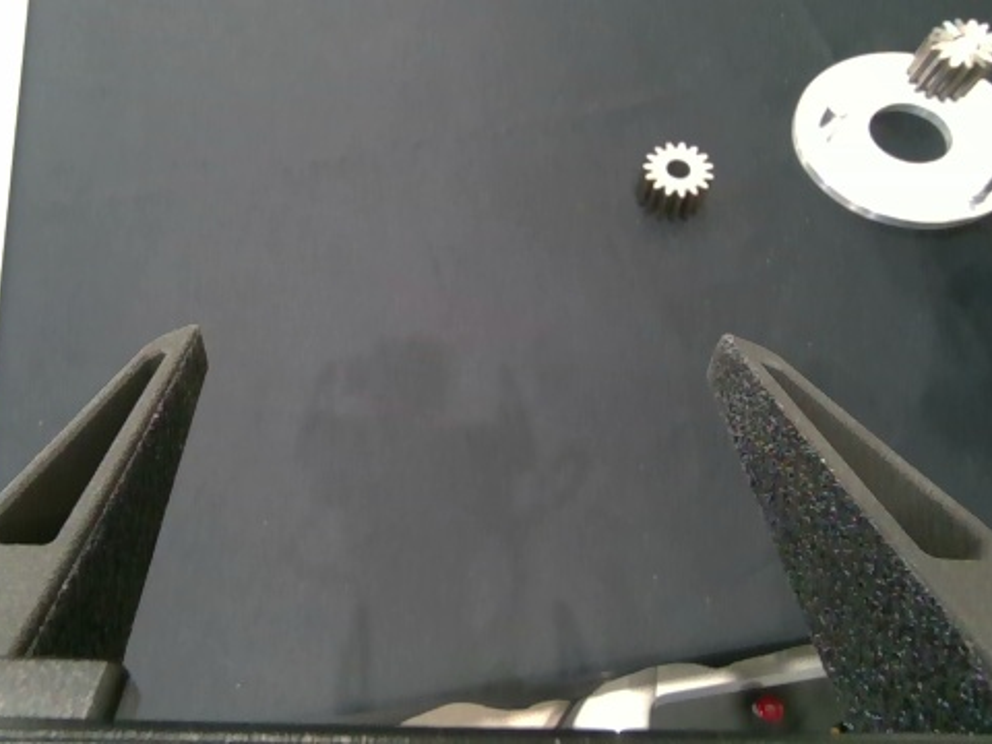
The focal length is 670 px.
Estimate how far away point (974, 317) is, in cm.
39.3
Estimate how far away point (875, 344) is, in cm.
39.2
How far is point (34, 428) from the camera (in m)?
0.41
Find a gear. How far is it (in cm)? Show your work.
Pixel: (676, 172)
Opposite edges: (664, 213), (687, 145)
Apparent size = sqrt((687 - 664)**2 + (213 - 145)**2) = 72 px
True size ~ 4.5 cm
Distance from the camera = focal length * true size / apparent size = 670 * 4.5 / 72 = 41.9 cm
